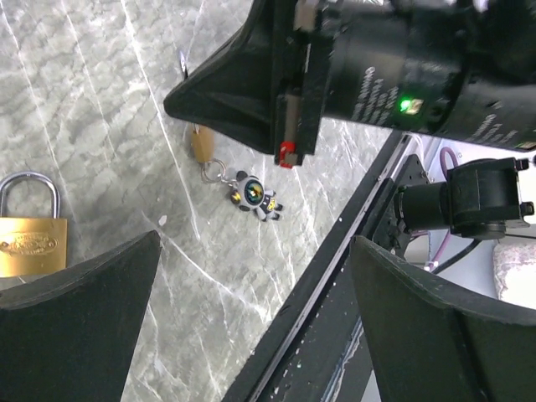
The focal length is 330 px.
As seen from the camera, a string stretched from the gripper to the brass padlock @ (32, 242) would run in which direction, right or left? Answer: left
Would cropping away the right half of this picture keep the silver shackle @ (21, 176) in view? Answer: yes
If you swept your gaze across the photo from one side edge to the other, which edge, right or left, should you start from to reach the silver shackle as late as possible? Answer: right
In OpenGL-style texture coordinates with v = 0 at the bottom of the image, which has the greater v, the silver shackle or the brass padlock? Answer: the silver shackle
